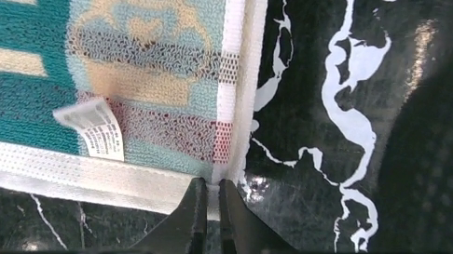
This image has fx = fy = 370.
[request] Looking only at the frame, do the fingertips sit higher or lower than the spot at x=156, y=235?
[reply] higher
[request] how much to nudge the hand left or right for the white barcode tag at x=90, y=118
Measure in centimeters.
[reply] left by 5.2 centimeters
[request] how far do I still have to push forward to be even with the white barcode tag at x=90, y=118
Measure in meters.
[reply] 0.026 meters
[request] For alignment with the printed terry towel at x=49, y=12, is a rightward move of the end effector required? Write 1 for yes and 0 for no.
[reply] 0
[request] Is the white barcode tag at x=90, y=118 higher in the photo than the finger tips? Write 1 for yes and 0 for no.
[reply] 1
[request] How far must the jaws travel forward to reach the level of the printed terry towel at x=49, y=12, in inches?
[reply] 1.8 inches
